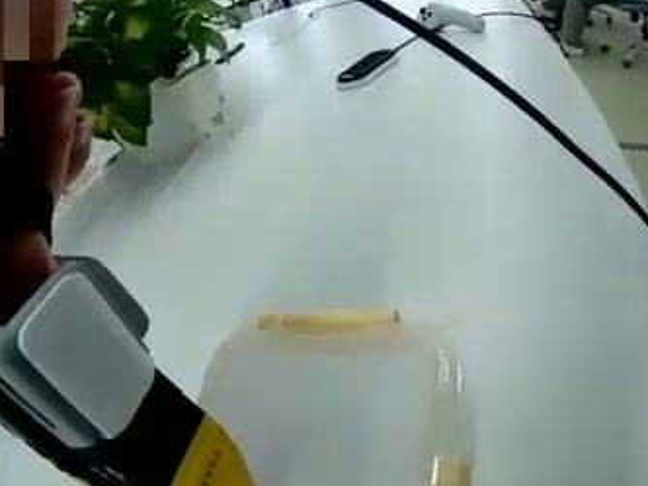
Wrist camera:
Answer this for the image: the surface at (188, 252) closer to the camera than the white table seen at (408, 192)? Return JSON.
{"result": false}
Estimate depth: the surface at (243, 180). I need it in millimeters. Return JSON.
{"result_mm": 451}
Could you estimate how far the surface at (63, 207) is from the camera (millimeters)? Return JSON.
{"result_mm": 728}
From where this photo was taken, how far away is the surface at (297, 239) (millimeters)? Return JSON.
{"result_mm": 338}
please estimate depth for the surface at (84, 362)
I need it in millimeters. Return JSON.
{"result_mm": 66}
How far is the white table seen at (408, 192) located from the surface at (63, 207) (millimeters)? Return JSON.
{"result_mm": 719}
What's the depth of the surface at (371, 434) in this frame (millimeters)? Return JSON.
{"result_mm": 199}
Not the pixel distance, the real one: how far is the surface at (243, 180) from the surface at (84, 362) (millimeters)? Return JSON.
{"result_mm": 397}
